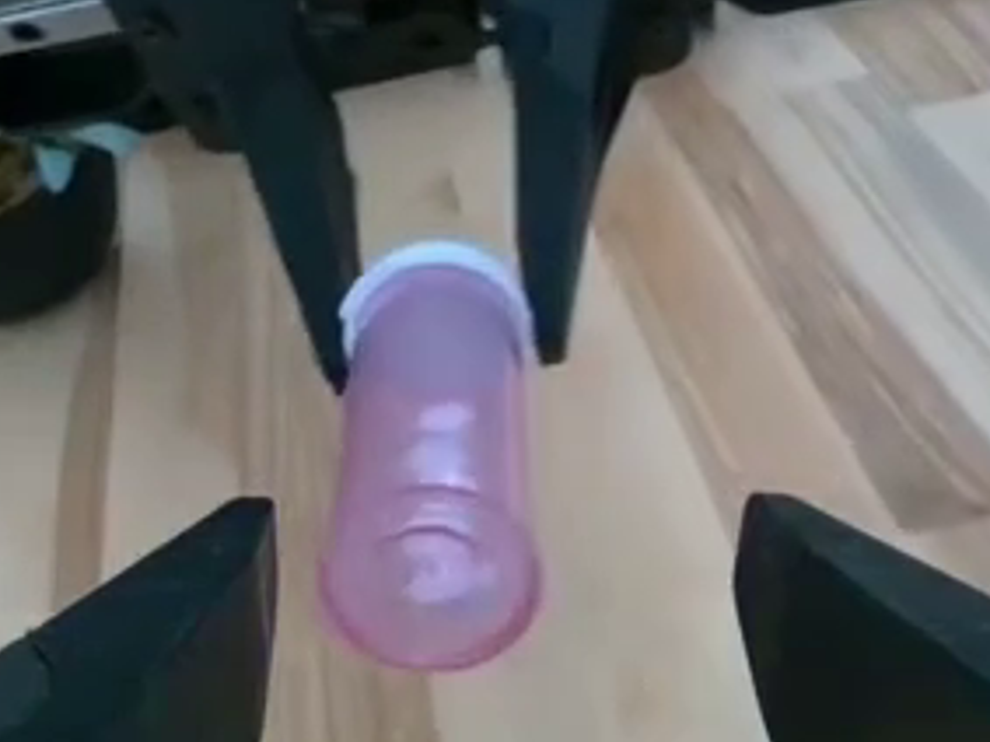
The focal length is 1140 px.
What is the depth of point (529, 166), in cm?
16.6
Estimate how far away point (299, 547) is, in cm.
33.2
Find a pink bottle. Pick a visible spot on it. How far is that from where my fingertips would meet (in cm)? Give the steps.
Where the fingertips would meet: at (519, 545), depth ~ 10.9 cm
Pink bottle: at (435, 561), depth ~ 10.9 cm
Ahead = object depth - fingertip depth = 10.9 - 10.9 = 0.0 cm
Right of the fingertips ~ -0.8 cm
Down from the fingertips ~ 0.2 cm
Distance = sqrt(ahead**2 + right**2 + down**2) = sqrt(0.0**2 + (-0.8)**2 + 0.2**2) = 0.8 cm
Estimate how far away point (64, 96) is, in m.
0.228
